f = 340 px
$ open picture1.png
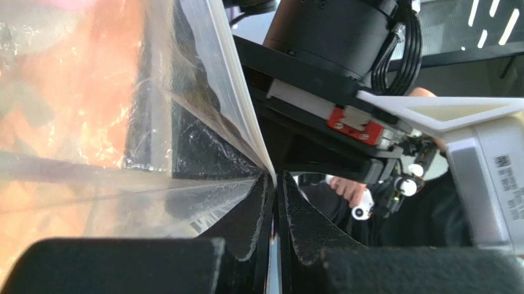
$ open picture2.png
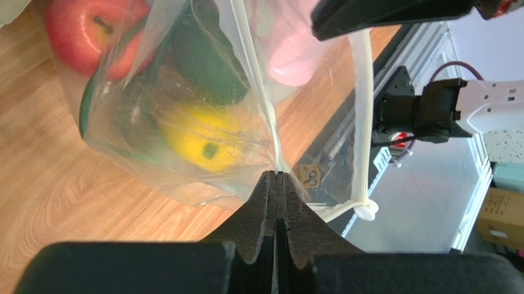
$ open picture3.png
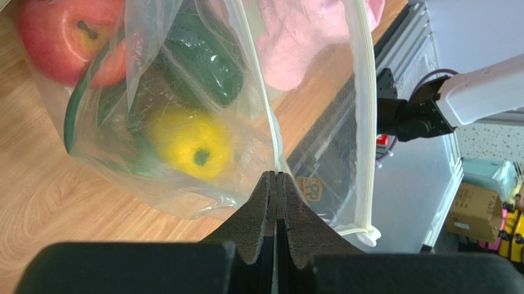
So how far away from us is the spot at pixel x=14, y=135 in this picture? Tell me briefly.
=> Around 26.3 cm.
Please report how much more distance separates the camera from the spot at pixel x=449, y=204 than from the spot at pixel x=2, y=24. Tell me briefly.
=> That's about 74.6 cm.
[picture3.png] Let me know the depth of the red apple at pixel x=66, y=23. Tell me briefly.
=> 21.9 cm from the camera.
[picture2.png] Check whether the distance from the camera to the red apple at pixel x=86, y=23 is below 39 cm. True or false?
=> True.
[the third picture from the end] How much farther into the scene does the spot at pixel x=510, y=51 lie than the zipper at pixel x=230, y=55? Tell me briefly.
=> By about 341.3 cm.
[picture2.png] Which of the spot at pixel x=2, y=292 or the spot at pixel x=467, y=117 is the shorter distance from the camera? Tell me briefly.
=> It looks like the spot at pixel x=2, y=292 is nearer.
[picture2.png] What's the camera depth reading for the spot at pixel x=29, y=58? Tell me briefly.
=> About 27.5 cm from the camera.
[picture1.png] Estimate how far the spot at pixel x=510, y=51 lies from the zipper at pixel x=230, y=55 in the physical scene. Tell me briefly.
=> I get 448.5 cm.
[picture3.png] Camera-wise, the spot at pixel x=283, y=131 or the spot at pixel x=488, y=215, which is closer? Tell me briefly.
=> The spot at pixel x=283, y=131 is the nearer one.
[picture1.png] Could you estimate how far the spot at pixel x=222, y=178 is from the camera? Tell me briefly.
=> The camera is 17.3 cm from the spot at pixel x=222, y=178.
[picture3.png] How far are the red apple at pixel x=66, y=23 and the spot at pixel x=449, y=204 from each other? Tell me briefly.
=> Roughly 106.1 cm.
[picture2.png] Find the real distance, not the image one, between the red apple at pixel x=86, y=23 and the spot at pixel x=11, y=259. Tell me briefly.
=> Approximately 22.1 cm.
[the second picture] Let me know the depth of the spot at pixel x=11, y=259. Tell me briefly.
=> Roughly 28.2 cm.
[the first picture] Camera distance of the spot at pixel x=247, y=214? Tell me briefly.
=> I'd say 9.8 cm.
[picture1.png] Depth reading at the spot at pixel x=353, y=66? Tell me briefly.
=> It's about 14.4 cm away.
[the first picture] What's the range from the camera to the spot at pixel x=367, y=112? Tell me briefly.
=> The spot at pixel x=367, y=112 sits about 12.2 cm away.
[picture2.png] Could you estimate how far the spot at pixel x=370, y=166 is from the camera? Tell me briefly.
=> It's 57.4 cm away.
